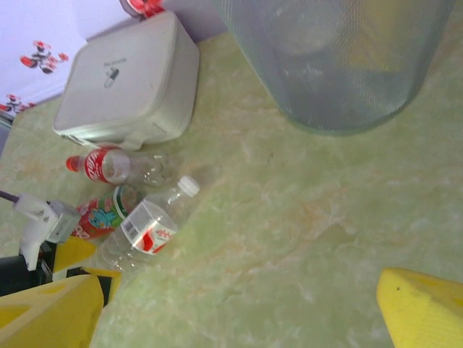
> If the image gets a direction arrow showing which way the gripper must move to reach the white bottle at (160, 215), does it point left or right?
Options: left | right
left
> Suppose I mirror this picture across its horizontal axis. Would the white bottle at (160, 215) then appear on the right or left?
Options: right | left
left
